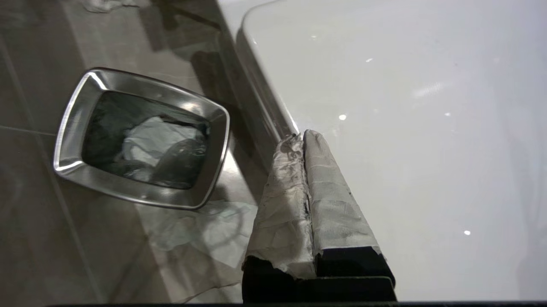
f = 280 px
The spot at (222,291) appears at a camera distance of 697mm.
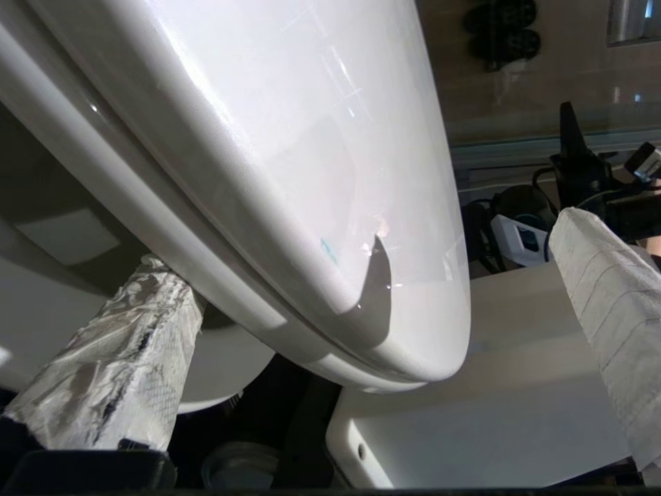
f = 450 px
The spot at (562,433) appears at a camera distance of 309mm.
